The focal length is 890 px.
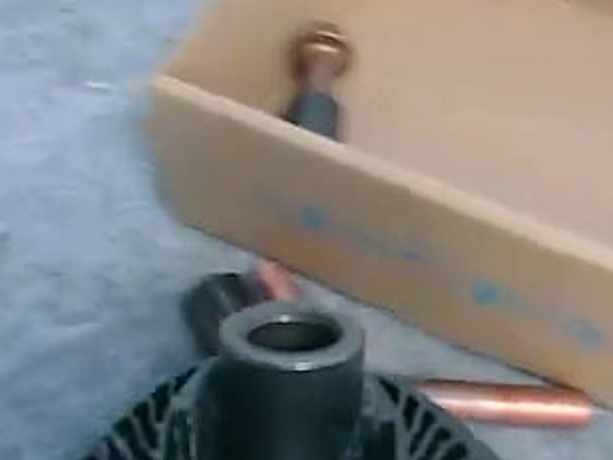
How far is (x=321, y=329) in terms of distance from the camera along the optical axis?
0.120 m

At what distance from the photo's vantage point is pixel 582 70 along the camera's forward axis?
0.290 metres

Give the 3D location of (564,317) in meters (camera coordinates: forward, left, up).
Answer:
(0.198, -0.057, -0.019)

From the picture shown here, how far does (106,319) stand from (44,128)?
7.8cm

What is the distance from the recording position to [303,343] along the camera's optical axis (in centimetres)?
12.1

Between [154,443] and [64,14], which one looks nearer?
[154,443]

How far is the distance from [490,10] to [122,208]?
145mm

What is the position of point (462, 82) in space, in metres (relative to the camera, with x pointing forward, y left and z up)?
(0.288, -0.051, 0.048)

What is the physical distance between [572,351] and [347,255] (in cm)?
5.8

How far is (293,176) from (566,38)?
5.42 inches

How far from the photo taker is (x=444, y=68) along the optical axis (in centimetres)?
29.2

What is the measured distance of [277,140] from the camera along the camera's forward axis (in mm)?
204

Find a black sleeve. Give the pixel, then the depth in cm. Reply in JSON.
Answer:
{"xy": [281, 457], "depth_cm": 11.1}

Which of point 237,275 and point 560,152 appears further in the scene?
point 560,152

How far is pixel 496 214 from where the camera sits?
0.188 metres

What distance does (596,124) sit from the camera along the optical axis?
10.80 inches

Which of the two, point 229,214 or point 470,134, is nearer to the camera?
point 229,214

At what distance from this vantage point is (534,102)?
0.282 metres
